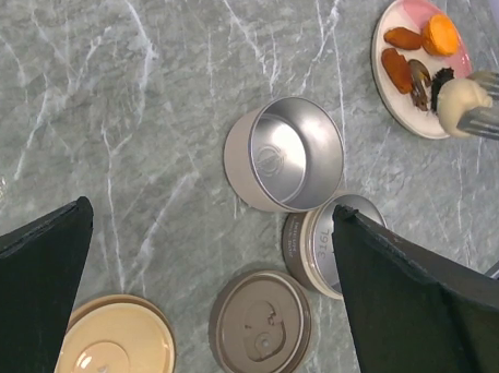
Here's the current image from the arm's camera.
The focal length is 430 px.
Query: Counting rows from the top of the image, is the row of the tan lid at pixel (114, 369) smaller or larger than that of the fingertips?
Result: The row number is larger for the tan lid at pixel (114, 369).
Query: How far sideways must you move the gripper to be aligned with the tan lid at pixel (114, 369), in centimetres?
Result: From here, 9.3 centimetres to the left.
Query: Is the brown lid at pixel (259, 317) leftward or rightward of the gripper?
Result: Right!
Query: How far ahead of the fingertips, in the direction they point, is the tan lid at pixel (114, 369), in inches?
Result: About 0.5 inches.
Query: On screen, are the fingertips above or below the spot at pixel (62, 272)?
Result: In the camera image, the fingertips are above the spot at pixel (62, 272).
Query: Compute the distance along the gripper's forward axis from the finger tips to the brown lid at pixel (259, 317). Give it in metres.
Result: The brown lid at pixel (259, 317): 0.077 metres.
